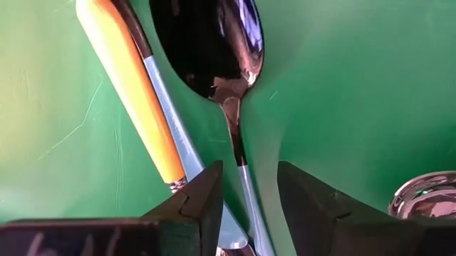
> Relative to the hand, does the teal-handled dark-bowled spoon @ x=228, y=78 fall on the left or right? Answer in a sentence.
Aligning the TCP with the teal-handled dark-bowled spoon @ x=228, y=78 requires a shift to the left.
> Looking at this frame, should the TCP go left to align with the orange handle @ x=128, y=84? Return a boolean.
True
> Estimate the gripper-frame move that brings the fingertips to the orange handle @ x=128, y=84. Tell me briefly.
It's 5.6 cm left, 3.9 cm up and 0.8 cm forward.
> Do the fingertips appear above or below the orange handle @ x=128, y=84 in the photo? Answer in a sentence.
The fingertips appear below the orange handle @ x=128, y=84 in the photo.
